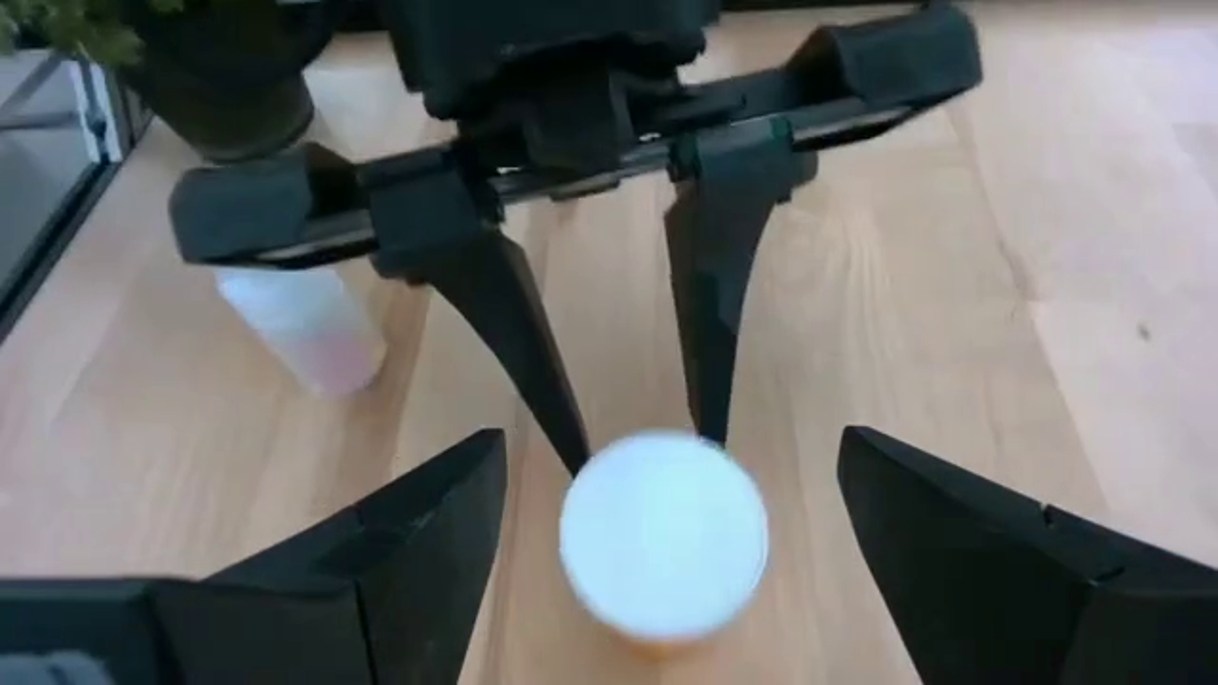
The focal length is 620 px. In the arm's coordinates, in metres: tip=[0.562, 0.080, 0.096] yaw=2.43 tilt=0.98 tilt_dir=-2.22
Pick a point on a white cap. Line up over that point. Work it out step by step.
White cap: at (661, 526)
Spot straight below the gripper: (674, 513)
Offset right in the picture ≈ -0.003 m
Offset up in the picture ≈ -0.003 m
Picture right, in the arm's axes = (cos(yaw), sin(yaw)) = (cos(2.43), sin(2.43)) = (-0.757, 0.653)
Picture up, in the arm's axes = (-sin(yaw), cos(yaw)) = (-0.653, -0.757)
Move = offset right × picture right + offset up × picture up = -0.003 × (-0.757, 0.653) + (-0.003) × (-0.653, -0.757) = (0.004, 0.000) m
Target = tip + move = (0.562, 0.080) + (0.004, 0.000) = (0.566, 0.080) m
Distance to move = √(0.004² + 0.000²) = 0.004 m
Already lined up (within 0.02 m)? 0.004 < 0.02, so yes
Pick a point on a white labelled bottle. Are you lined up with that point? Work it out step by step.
White labelled bottle: at (297, 305)
Spot straight below the gripper: (674, 513)
Offset right in the picture ≈ -0.114 m
Offset up in the picture ≈ 0.074 m
Picture right, in the arm's axes = (cos(yaw), sin(yaw)) = (cos(2.43), sin(2.43)) = (-0.757, 0.653)
Picture up, in the arm's axes = (-sin(yaw), cos(yaw)) = (-0.653, -0.757)
Move = offset right × picture right + offset up × picture up = -0.114 × (-0.757, 0.653) + 0.074 × (-0.653, -0.757) = (0.038, -0.130) m
Target = tip + move = (0.562, 0.080) + (0.038, -0.130) = (0.600, -0.050) m
Distance to move = √(0.038² + (-0.130)²) = 0.135 m
Lined up (within 0.02 m)? 0.135 ≥ 0.02, so no
